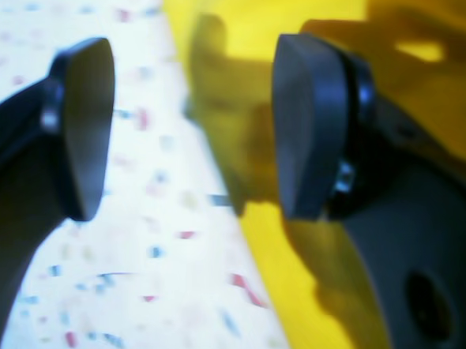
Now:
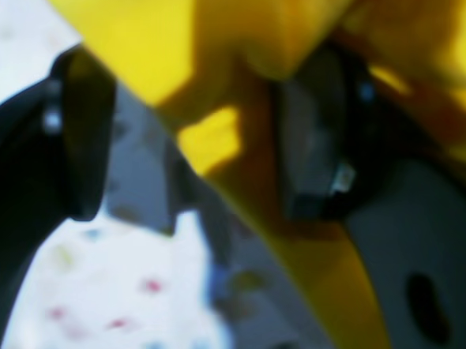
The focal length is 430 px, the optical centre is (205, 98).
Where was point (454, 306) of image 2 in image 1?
on the gripper
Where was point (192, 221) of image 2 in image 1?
hidden
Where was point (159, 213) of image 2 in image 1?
hidden
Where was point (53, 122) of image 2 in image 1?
on the gripper
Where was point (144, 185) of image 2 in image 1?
hidden
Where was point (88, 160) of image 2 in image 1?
on the gripper
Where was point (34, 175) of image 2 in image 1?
on the gripper
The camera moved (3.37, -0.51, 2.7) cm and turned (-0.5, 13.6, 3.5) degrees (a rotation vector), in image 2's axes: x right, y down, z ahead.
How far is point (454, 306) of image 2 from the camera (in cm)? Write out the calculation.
Same point in image 1: it moves with the camera, so can't triangulate
Estimated depth ~ 6.5 cm
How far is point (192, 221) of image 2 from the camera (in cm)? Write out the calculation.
Same point in image 1: hidden, so can't triangulate
Estimated depth ~ 14.6 cm
